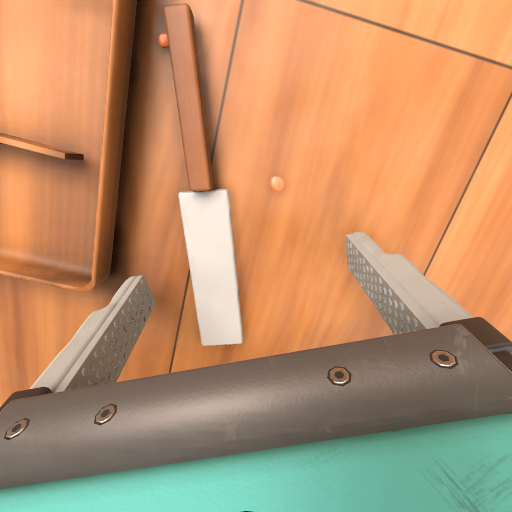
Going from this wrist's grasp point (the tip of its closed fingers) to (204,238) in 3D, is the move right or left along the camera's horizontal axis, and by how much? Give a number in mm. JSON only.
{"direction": "left", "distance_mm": 24}

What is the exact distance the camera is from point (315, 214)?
0.514 ft

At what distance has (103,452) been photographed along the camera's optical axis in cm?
5.2

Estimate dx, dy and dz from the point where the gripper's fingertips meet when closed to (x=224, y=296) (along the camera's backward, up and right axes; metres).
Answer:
(-0.016, -0.017, -0.014)

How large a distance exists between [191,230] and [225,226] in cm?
2.0

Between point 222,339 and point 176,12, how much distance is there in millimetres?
171

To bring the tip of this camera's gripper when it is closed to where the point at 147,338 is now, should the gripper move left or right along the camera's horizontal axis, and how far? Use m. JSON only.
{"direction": "left", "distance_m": 0.067}

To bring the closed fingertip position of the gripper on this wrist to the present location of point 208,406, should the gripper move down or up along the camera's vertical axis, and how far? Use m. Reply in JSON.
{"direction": "down", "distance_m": 0.023}

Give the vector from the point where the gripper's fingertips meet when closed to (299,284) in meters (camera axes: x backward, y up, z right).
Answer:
(-0.018, -0.010, 0.033)

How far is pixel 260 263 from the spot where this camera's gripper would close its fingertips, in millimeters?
16

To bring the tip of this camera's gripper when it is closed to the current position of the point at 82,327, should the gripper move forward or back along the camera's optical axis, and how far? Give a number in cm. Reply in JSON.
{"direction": "back", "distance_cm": 3.7}

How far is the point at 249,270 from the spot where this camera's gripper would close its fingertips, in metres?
0.015

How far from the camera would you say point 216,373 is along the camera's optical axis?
0.063m

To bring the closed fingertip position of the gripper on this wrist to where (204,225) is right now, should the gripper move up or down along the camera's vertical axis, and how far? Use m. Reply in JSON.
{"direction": "up", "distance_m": 0.025}

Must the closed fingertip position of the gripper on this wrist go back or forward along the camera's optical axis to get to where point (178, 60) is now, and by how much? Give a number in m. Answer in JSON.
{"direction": "back", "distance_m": 0.028}

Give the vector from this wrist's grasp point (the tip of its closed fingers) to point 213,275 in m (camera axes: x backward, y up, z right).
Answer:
(-0.012, -0.004, -0.020)

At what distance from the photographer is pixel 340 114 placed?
0.141 metres

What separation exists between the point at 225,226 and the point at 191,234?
2.0cm

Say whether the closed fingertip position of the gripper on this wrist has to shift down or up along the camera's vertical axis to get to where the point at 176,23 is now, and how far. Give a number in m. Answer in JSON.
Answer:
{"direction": "up", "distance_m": 0.110}

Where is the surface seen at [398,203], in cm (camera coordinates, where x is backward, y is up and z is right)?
(-15.5, 3.0, 8.0)
